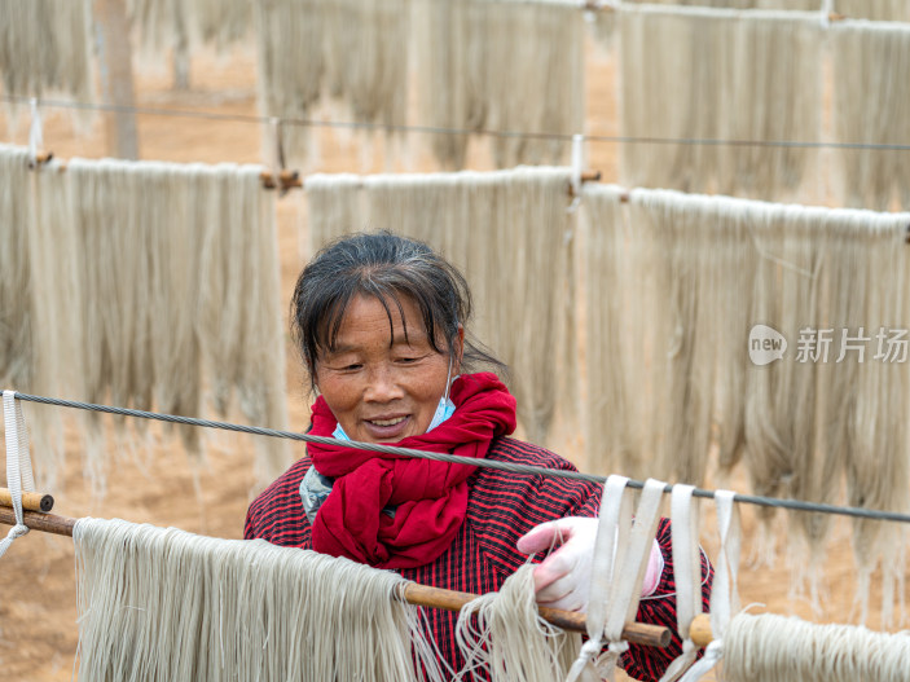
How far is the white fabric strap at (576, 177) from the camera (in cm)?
364.3
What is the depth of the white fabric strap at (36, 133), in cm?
402.3
